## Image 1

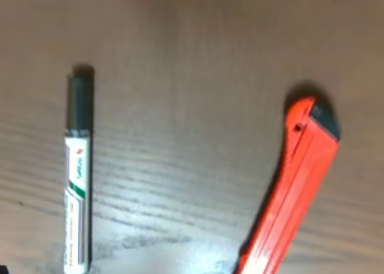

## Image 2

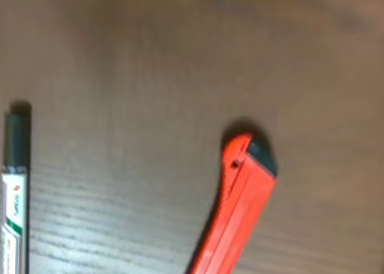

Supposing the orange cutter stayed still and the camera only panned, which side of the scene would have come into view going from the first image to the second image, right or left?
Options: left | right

right

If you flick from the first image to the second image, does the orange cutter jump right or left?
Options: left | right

left

